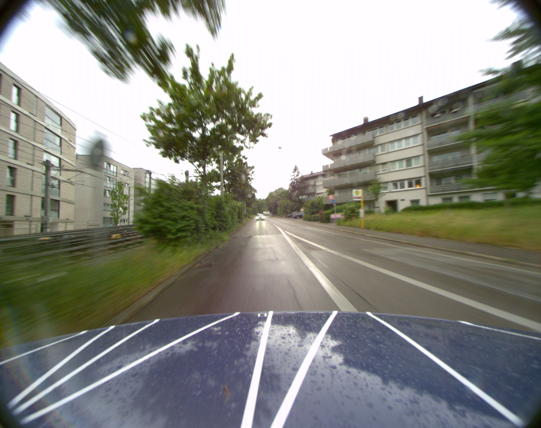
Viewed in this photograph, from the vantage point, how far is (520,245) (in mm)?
6450

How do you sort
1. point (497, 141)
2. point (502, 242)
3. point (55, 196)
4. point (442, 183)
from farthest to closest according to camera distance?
point (55, 196) → point (442, 183) → point (497, 141) → point (502, 242)

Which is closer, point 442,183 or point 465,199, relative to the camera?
point 465,199

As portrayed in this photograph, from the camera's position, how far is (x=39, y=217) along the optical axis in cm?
2189

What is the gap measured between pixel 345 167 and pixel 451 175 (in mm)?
14302

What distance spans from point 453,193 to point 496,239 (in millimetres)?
20471

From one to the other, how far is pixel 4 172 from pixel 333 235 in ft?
101

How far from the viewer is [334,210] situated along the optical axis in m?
25.0

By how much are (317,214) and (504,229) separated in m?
23.6

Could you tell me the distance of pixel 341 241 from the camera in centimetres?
863

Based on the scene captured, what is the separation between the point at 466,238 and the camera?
26.3 feet

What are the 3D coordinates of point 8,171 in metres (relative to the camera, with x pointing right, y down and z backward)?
(-25.97, -4.43, -18.72)

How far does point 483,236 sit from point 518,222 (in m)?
2.22

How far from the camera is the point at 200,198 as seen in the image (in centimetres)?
813

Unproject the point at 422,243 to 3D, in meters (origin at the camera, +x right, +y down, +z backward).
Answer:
(6.40, 1.15, -8.03)

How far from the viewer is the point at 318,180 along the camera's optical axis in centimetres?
6716

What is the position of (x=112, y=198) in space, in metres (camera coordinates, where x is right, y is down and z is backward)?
(-29.83, -3.29, -35.68)

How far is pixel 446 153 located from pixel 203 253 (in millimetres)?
34427

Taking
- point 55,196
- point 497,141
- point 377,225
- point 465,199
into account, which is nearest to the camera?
point 497,141

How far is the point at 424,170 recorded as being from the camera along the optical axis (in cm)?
2425

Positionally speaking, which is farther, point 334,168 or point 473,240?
point 334,168

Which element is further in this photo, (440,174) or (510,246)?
(440,174)

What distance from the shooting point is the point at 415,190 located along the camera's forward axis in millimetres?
24845
